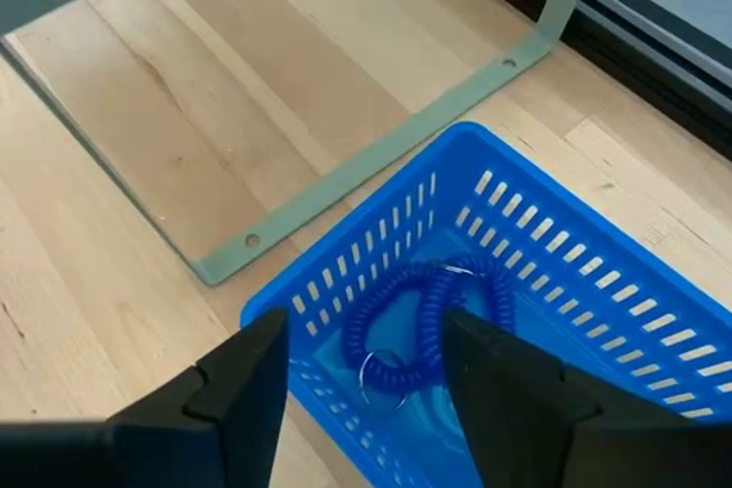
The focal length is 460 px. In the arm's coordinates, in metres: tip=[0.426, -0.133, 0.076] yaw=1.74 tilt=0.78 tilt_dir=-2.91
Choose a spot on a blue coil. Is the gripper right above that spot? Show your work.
Blue coil: pixel (436, 279)
Spot straight below the gripper: (366, 379)
Offset right in the picture: about 0.031 m
Offset up in the picture: about 0.041 m
Picture right, in the arm's axes = (cos(yaw), sin(yaw)) = (cos(1.74), sin(1.74)) = (-0.168, 0.986)
Picture up, in the arm's axes = (-sin(yaw), cos(yaw)) = (-0.986, -0.168)
Move = offset right * picture right + offset up * picture up = 0.031 * (-0.168, 0.986) + 0.041 * (-0.986, -0.168) = (-0.046, 0.024) m
Target = tip + move = (0.426, -0.133) + (-0.046, 0.024) = (0.380, -0.109) m
Distance to move = sqrt((-0.046)^2 + 0.024^2) = 0.052 m
Lined up (within 0.02 m)? 0.052 >= 0.02, so no
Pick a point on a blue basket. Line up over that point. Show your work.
Blue basket: pixel (612, 310)
Spot straight below the gripper: (366, 379)
Offset right in the picture: about 0.092 m
Offset up in the picture: about 0.021 m
Picture right, in the arm's axes = (cos(yaw), sin(yaw)) = (cos(1.74), sin(1.74)) = (-0.168, 0.986)
Picture up, in the arm's axes = (-sin(yaw), cos(yaw)) = (-0.986, -0.168)
Move = offset right * picture right + offset up * picture up = 0.092 * (-0.168, 0.986) + 0.021 * (-0.986, -0.168) = (-0.036, 0.087) m
Target = tip + move = (0.426, -0.133) + (-0.036, 0.087) = (0.390, -0.046) m
Distance to move = sqrt((-0.036)^2 + 0.087^2) = 0.094 m
Already lined up (within 0.02 m)? 0.094 >= 0.02, so no
